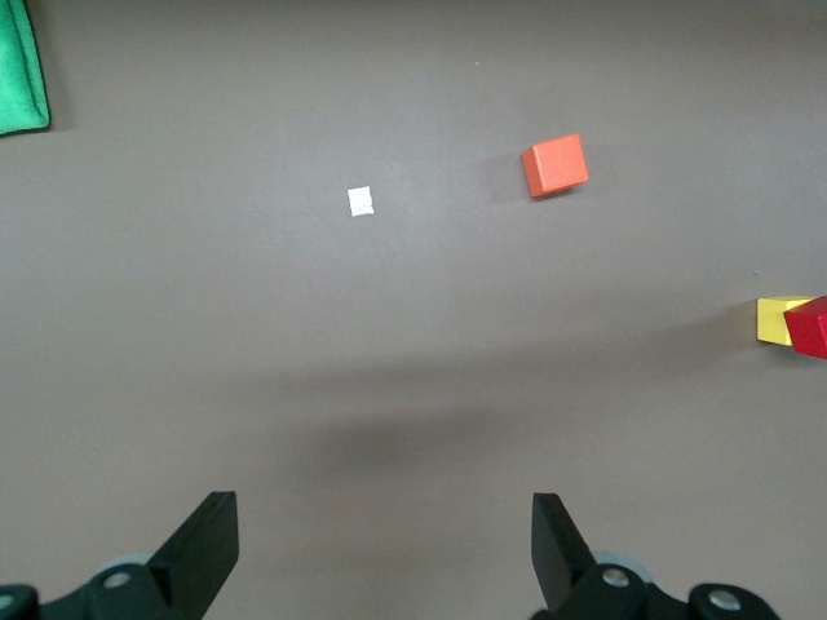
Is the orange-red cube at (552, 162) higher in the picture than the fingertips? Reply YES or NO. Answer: YES.
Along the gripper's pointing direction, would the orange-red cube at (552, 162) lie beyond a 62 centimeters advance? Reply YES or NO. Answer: NO.
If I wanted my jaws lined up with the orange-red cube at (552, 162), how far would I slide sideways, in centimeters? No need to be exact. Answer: 15 to the right
